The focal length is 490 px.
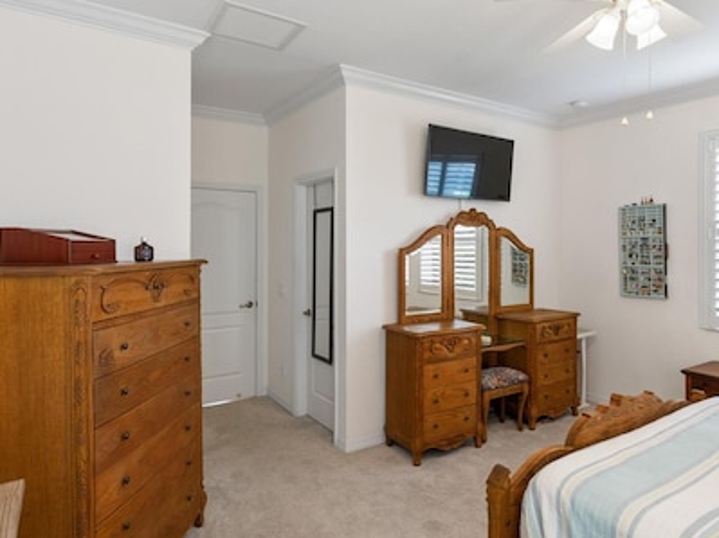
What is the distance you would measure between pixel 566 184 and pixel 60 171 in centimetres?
403

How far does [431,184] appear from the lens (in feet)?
12.4

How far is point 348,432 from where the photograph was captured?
3.60 m

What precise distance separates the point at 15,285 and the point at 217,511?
5.67 feet

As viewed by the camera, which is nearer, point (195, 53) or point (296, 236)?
point (195, 53)

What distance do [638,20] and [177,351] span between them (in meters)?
2.47

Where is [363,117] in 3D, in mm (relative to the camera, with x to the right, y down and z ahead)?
(56, -1112, 3568)

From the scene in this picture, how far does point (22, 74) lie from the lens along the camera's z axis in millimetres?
2632

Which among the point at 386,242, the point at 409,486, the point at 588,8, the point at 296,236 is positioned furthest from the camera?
the point at 296,236

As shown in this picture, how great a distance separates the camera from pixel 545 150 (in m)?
4.53

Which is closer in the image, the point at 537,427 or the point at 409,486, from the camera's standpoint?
the point at 409,486

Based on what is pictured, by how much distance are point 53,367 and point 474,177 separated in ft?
10.3

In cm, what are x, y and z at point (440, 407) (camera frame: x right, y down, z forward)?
(60, 97, 339)

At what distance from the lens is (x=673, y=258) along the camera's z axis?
3.64 m

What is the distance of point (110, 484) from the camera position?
192cm

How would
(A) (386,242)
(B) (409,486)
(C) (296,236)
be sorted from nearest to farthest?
(B) (409,486), (A) (386,242), (C) (296,236)

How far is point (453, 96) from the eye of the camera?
3.88 metres

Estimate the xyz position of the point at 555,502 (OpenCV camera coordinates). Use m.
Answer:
(0.63, 0.74, 1.48)

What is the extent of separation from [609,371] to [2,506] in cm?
422

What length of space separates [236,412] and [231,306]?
0.97m

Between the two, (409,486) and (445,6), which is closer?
(445,6)

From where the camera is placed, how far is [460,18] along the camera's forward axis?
260 cm

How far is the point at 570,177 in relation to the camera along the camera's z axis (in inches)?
178
